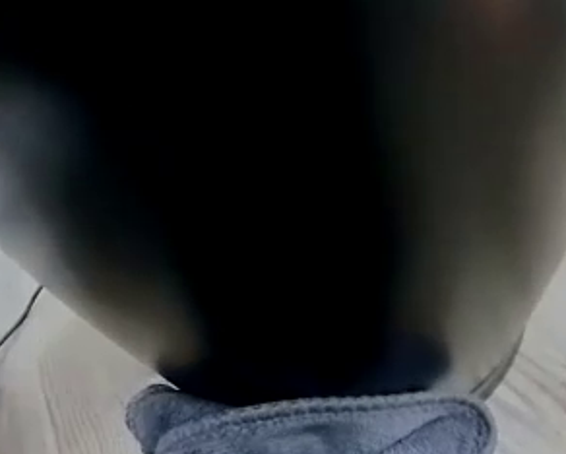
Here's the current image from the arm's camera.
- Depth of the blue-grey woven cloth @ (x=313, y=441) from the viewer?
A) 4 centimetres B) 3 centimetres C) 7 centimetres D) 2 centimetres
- C) 7 centimetres
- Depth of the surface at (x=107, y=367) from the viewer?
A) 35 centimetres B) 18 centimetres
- B) 18 centimetres
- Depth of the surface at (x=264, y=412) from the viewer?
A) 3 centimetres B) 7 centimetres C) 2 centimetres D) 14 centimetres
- B) 7 centimetres
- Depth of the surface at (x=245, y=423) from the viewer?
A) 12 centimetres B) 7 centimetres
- B) 7 centimetres
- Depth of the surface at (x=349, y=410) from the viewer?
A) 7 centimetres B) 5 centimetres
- A) 7 centimetres
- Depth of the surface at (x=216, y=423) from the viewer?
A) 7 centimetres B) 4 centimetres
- A) 7 centimetres
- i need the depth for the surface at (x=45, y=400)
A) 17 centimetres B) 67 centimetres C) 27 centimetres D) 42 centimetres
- A) 17 centimetres
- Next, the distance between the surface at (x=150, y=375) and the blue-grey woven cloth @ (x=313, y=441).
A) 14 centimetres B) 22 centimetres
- A) 14 centimetres
